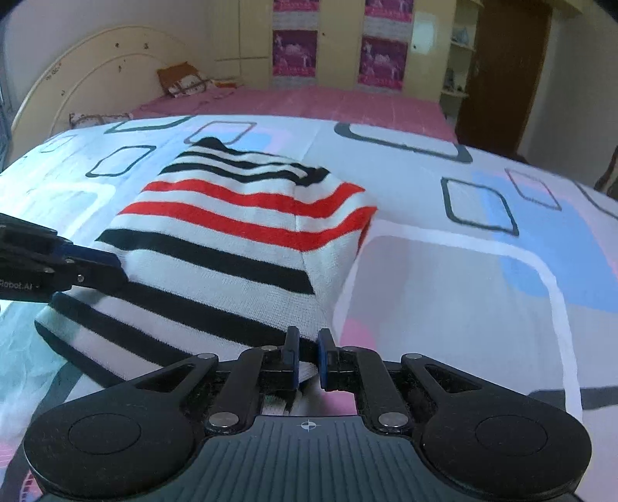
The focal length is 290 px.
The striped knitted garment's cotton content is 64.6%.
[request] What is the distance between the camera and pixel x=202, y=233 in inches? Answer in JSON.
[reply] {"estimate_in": 8.4}
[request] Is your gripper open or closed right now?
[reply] Closed, or very nearly
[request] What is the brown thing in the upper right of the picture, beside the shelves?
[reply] A wooden door
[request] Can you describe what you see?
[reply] A striped white, black and red knitted garment lies bunched up on a surface with a colorful patterned cover, with black gripper parts in front and a pink-covered bed and cream cupboards behind.
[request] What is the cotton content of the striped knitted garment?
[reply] The striped knitted garment's cotton content is 64.6%.
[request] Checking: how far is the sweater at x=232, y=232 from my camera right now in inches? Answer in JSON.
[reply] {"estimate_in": 8.6}
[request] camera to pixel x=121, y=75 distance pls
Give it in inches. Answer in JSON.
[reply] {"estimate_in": 44.4}
